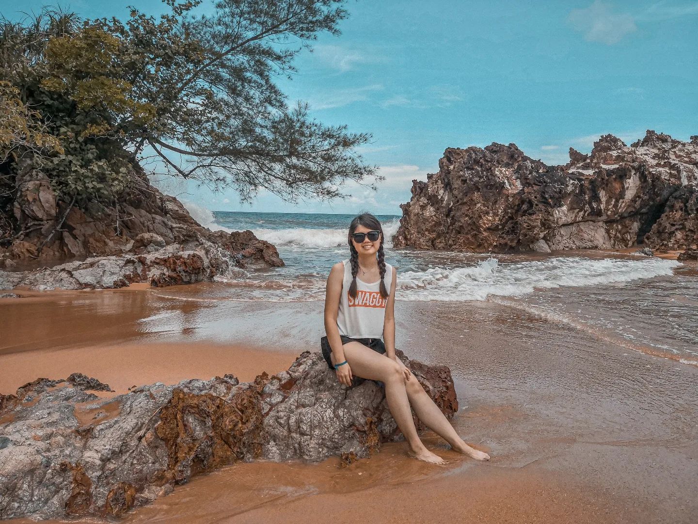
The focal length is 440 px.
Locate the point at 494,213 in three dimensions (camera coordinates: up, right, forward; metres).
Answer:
(1.80, 5.43, 16.52)

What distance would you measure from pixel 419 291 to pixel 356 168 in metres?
5.02

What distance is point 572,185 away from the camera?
16.8 metres

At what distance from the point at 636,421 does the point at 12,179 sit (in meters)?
13.5

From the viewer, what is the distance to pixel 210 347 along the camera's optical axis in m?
4.44

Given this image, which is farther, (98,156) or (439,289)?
(98,156)

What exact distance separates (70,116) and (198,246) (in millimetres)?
4307

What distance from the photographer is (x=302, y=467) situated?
2.42 meters

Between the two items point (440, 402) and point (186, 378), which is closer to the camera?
point (440, 402)

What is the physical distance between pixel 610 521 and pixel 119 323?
207 inches

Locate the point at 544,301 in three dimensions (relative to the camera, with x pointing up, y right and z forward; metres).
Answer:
(-0.63, 3.12, 7.07)

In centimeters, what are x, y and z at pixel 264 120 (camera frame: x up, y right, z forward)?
(387, -232, 1216)

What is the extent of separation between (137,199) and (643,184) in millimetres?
17764

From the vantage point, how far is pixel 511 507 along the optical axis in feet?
6.72

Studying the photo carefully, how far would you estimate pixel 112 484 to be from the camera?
212cm

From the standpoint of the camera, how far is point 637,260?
1314 cm

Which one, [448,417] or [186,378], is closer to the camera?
[448,417]

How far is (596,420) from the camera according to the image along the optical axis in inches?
117

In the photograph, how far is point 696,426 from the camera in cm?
285

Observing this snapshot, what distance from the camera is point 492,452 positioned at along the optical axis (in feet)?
8.41

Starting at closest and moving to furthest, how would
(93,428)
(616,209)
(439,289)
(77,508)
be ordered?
(77,508), (93,428), (439,289), (616,209)

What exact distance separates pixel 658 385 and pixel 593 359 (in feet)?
2.30

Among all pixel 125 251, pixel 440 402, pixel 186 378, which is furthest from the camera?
pixel 125 251
